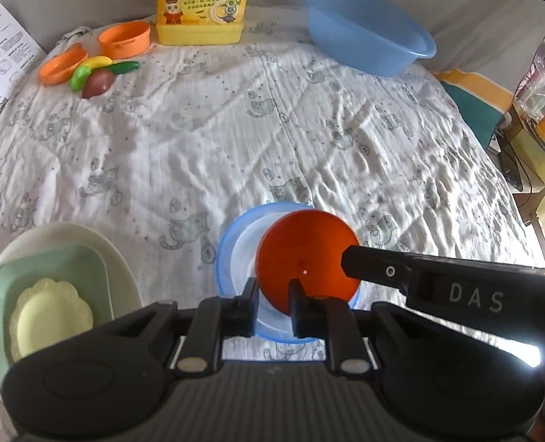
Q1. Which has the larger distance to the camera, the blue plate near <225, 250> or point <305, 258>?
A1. The blue plate near <225, 250>.

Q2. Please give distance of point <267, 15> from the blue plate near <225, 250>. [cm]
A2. 50.3 centimeters.

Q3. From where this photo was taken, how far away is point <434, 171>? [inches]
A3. 13.1 inches.

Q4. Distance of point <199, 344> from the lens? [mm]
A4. 70 millimeters.

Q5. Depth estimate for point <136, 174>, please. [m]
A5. 0.252 meters.

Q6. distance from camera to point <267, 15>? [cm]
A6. 44.5 centimeters.

